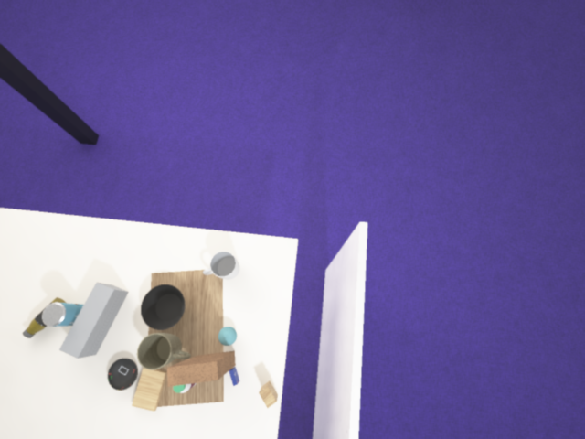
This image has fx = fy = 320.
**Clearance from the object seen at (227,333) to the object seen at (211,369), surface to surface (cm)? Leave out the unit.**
1.8

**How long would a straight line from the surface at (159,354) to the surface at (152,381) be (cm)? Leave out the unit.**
7.6

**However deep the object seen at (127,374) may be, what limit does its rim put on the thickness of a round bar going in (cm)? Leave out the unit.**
8.6

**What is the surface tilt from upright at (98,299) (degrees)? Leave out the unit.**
90

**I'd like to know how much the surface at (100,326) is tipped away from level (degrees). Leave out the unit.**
89

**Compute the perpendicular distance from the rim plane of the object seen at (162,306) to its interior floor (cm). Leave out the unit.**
5.0

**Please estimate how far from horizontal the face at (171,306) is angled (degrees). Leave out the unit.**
0

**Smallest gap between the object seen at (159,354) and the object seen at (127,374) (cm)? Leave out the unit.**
5.5

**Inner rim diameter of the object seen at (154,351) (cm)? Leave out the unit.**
9.0

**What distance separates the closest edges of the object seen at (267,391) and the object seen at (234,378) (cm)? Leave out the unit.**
6.6

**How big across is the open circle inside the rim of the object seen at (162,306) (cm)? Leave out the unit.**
13.4

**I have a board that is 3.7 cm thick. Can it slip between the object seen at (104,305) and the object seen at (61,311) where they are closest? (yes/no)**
No

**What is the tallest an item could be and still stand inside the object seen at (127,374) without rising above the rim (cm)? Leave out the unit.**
2.3

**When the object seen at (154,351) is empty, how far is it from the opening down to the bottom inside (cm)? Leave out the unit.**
11.2

